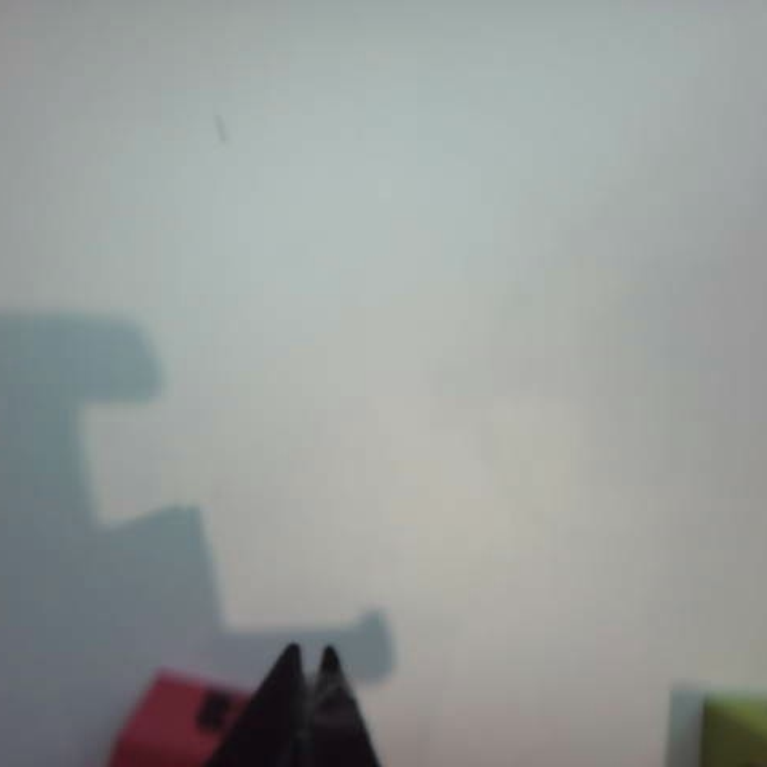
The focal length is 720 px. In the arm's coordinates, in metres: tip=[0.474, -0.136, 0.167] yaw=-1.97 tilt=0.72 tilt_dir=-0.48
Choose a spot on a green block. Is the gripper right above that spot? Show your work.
Green block: at (747, 731)
Where the gripper would land: (314, 599)
Error right in the picture ~ 0.119 m
Error up in the picture ~ -0.031 m
Picture right, in the arm's axes = (cos(yaw), sin(yaw)) = (cos(-1.97), sin(-1.97)) = (-0.389, -0.921)
Picture up, in the arm's axes = (-sin(yaw), cos(yaw)) = (0.921, -0.389)
Move = error right * picture right + error up * picture up = 0.119 * (-0.389, -0.921) + (-0.031) * (0.921, -0.389) = (-0.075, -0.098) m
Goal = tip + move = (0.474, -0.136) + (-0.075, -0.098) = (0.399, -0.234) m
Length of the move = sqrt((-0.075)**2 + (-0.098)**2) = 0.123 m
Lined up (within 0.02 m)? 0.123 >= 0.02, so no
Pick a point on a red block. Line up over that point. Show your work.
Red block: at (182, 718)
Where the gripper would land: (314, 599)
Error right in the picture ~ -0.032 m
Error up in the picture ~ -0.028 m
Picture right, in the arm's axes = (cos(yaw), sin(yaw)) = (cos(-1.97), sin(-1.97)) = (-0.389, -0.921)
Picture up, in the arm's axes = (-sin(yaw), cos(yaw)) = (0.921, -0.389)
Move = error right * picture right + error up * picture up = -0.032 * (-0.389, -0.921) + (-0.028) * (0.921, -0.389) = (-0.013, 0.040) m
Goal = tip + move = (0.474, -0.136) + (-0.013, 0.040) = (0.461, -0.096) m
Length of the move = sqrt((-0.013)**2 + 0.040**2) = 0.042 m
Lined up to begin with (within 0.02 m)? 0.042 >= 0.02, so no
